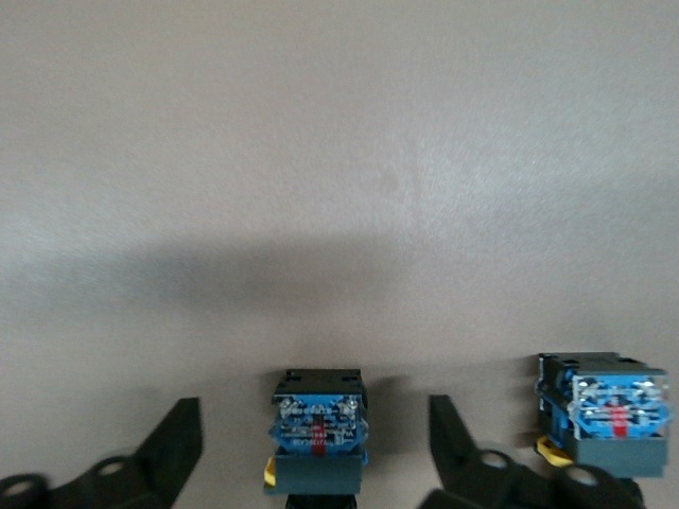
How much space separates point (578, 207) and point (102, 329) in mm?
209

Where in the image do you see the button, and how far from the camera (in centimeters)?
(319, 429), 14.9 centimeters

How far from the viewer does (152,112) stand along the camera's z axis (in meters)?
0.171

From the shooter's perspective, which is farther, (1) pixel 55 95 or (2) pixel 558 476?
(1) pixel 55 95

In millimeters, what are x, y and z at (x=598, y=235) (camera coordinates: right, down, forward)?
(107, -8, 169)

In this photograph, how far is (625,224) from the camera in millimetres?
168

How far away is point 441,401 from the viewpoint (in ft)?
0.465

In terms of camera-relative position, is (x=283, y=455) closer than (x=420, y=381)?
Yes

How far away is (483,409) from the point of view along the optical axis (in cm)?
17.4

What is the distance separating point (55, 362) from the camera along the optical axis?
0.585 ft

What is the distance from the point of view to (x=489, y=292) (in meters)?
0.171

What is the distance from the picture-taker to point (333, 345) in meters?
0.175

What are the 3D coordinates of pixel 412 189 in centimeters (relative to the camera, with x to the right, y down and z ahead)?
(2.9, -2.8, 17.0)

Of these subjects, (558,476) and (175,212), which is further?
(175,212)

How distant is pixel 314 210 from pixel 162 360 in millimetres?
92

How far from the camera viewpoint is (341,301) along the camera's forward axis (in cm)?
17.4

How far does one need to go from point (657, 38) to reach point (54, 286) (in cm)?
27.1

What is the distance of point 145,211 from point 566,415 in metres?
0.184
